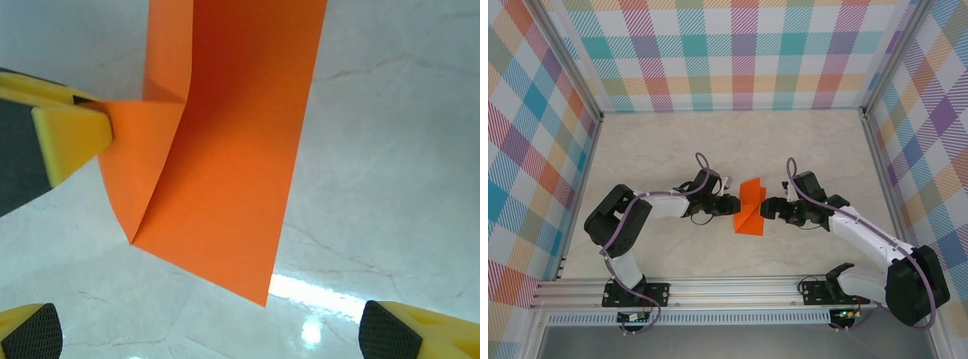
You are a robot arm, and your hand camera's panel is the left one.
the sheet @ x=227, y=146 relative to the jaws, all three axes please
right: 1.0 cm, up: 0.9 cm, forward: 10.5 cm
